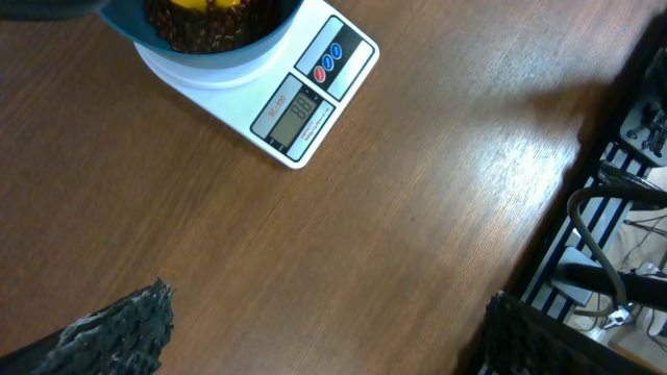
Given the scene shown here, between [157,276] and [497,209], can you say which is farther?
[497,209]

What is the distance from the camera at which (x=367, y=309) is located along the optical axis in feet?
1.12

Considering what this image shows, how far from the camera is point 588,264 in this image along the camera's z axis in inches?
13.59

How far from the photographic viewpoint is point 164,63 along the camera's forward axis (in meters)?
0.29

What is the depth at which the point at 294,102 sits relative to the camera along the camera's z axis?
32.2cm

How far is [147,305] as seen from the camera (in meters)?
0.08

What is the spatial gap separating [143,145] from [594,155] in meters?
0.48

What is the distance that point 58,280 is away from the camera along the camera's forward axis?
305mm

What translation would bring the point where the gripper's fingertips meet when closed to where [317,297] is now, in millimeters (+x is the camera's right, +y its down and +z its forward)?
(-16, 75, 241)

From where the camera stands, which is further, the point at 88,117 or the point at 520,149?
the point at 520,149

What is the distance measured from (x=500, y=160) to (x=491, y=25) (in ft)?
0.50

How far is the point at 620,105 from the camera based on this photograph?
1.277ft

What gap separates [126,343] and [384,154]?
0.993ft

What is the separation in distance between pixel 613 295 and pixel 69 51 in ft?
1.81

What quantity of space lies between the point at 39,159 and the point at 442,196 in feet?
1.28

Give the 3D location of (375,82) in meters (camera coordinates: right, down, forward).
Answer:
(0.044, -0.111, 0.355)

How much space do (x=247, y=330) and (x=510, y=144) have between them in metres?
0.34

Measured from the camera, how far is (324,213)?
1.121 ft

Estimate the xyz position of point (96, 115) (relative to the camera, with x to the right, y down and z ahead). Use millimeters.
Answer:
(-224, -69, 316)

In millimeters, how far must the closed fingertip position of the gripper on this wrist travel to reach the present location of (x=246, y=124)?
250

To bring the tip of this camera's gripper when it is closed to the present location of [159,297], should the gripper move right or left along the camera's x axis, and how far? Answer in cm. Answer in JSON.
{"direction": "left", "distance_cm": 4.5}

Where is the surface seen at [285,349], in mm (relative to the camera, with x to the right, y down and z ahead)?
(-48, 158, 330)

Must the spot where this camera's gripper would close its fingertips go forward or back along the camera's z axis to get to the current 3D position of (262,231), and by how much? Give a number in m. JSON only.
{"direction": "forward", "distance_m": 0.237}

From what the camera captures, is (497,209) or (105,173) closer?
(105,173)

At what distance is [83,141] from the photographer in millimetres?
314
